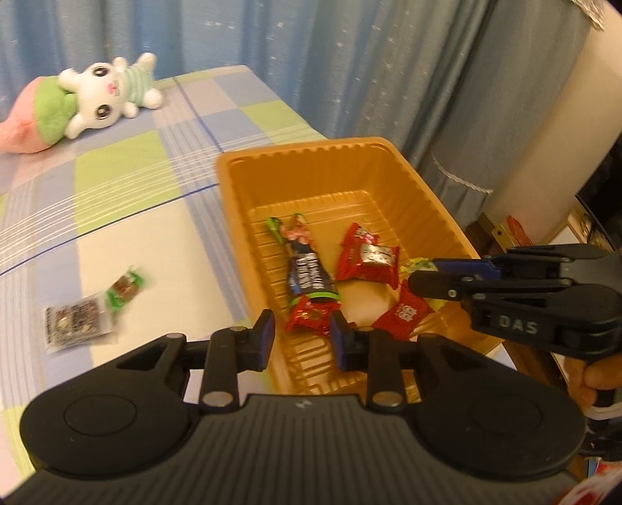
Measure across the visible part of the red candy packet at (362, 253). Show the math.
Physical size ~ 5.7 cm
Endpoints: (342, 250), (397, 259)
Size in pixels = sqrt((397 - 342)**2 + (259 - 250)**2) = 56 px
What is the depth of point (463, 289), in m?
0.159
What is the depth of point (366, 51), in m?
0.835
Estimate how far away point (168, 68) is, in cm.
57.8
